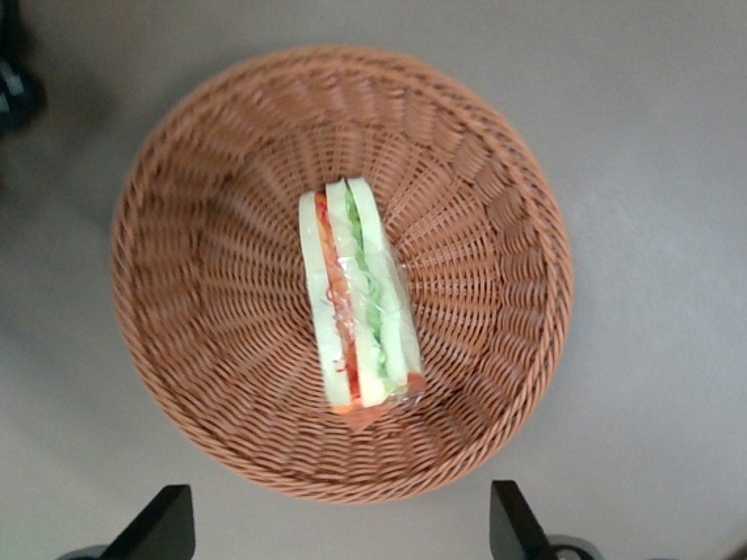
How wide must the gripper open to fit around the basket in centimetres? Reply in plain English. About 28.9 cm.
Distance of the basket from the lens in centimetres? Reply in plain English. Estimated at 35.3 cm.
